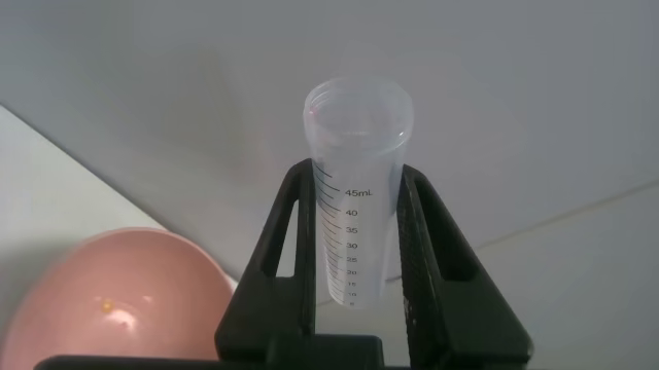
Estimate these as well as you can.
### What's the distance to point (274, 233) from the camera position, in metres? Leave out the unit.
0.093

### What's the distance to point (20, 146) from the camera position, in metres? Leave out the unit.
0.258

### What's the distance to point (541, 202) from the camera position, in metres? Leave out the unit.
0.288

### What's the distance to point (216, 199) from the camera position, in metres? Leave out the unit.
0.310

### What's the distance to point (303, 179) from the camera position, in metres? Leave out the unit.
0.117

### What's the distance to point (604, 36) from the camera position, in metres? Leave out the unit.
0.203

